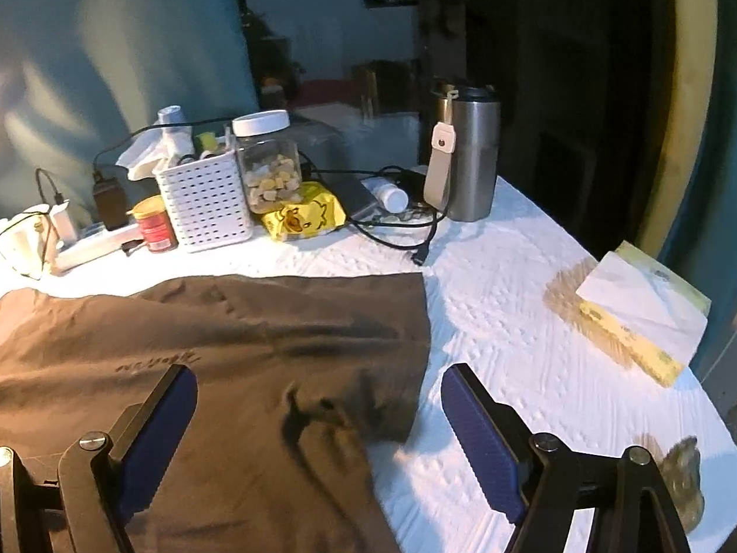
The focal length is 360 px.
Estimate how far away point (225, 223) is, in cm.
42.2
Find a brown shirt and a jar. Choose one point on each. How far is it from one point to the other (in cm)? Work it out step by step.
Brown shirt: at (265, 529), depth ≈ 16.8 cm
Jar: at (269, 158), depth ≈ 39.1 cm
Gap in the image plane ≈ 27.4 cm
Depth gap = 39.1 - 16.8 = 22.3 cm
Distance = sqrt(gap in the image plane^2 + depth gap^2) = sqrt(27.4^2 + 22.3^2) = 35.3 cm
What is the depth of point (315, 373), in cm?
25.5
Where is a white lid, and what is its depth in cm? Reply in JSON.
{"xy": [256, 124], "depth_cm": 36.9}
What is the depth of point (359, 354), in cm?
26.6
